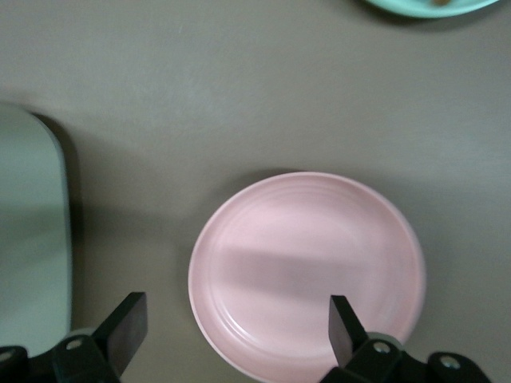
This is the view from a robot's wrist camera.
The pink plate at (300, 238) is located 0.123 m from the end effector's fingertips.
